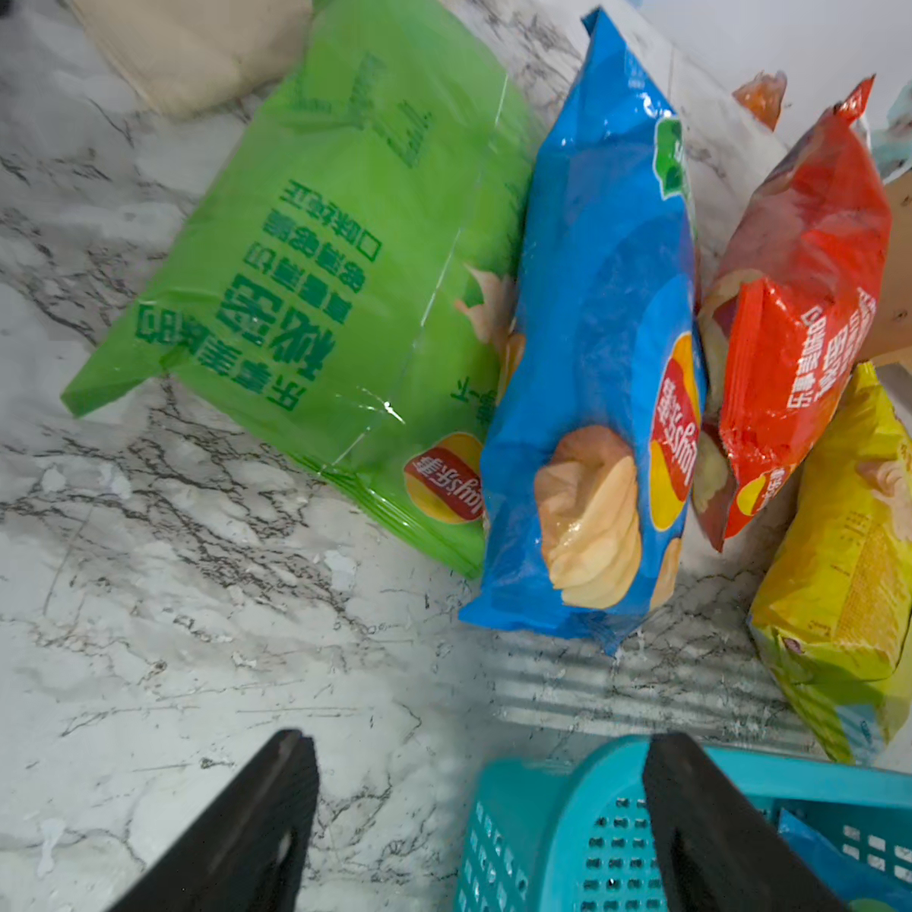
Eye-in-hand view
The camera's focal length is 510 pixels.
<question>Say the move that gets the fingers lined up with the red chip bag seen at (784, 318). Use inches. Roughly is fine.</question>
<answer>right: 5; up: 2</answer>
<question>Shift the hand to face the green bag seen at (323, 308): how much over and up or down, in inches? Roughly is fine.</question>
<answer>left: 2; up: 2</answer>
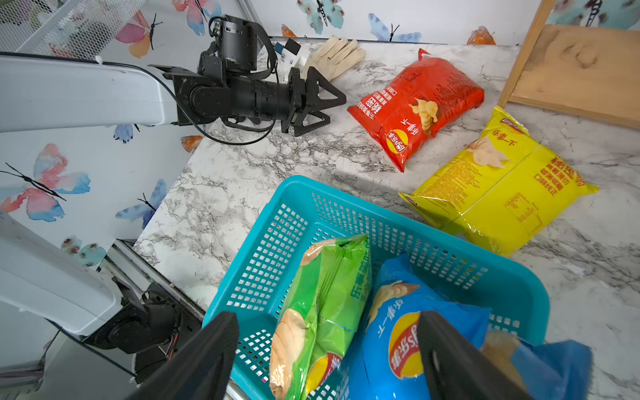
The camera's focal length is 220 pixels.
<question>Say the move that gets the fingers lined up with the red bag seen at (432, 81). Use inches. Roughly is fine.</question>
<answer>right: 8; up: 3</answer>
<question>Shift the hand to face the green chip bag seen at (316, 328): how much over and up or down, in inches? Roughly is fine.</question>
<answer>left: 0; down: 3</answer>
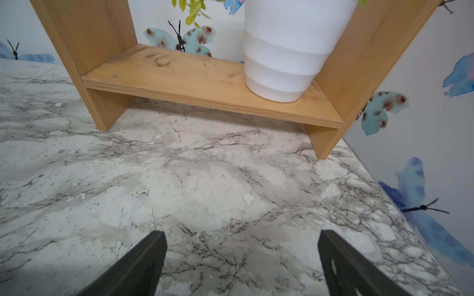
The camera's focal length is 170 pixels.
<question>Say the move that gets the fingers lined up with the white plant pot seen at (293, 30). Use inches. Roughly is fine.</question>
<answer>right: 2; up: 4</answer>
